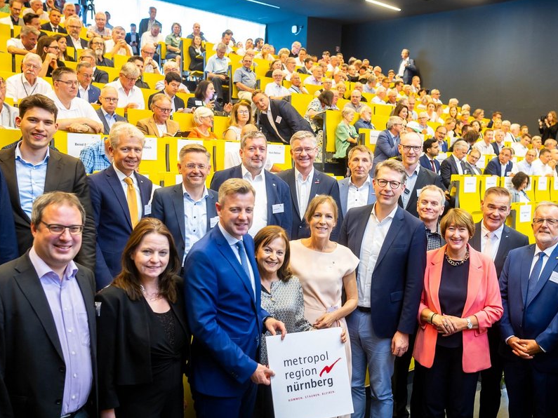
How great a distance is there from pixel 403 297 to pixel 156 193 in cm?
158

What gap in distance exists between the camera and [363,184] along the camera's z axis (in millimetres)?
3901

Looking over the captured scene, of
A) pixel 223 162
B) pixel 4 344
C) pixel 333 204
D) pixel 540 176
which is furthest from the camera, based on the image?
pixel 540 176

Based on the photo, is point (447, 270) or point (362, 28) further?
point (362, 28)

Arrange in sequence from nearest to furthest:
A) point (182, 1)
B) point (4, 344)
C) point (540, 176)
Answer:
point (4, 344) → point (540, 176) → point (182, 1)

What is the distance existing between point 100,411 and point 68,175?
54.6 inches

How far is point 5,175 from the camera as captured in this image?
2797mm

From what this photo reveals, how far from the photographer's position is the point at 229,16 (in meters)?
19.0

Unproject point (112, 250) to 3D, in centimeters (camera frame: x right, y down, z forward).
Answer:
(-95, 24, 301)

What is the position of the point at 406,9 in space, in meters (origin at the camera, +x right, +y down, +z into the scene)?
(4.12, -6.39, 16.08)

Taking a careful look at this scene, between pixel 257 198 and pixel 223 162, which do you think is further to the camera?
pixel 223 162

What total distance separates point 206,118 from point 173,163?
525 mm

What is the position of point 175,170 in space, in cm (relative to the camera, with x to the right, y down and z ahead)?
(-97, -36, 492)

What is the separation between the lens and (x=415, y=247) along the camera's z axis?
2751 mm

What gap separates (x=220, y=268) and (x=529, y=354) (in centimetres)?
171

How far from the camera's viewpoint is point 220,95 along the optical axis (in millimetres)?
8772

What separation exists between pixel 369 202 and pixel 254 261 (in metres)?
1.87

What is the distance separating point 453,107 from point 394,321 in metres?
10.6

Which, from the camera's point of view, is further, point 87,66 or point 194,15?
point 194,15

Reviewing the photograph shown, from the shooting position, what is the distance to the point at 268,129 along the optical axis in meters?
6.63

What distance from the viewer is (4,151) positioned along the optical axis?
113 inches

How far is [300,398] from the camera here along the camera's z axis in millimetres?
2382

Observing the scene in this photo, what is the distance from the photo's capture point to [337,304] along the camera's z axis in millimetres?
2637
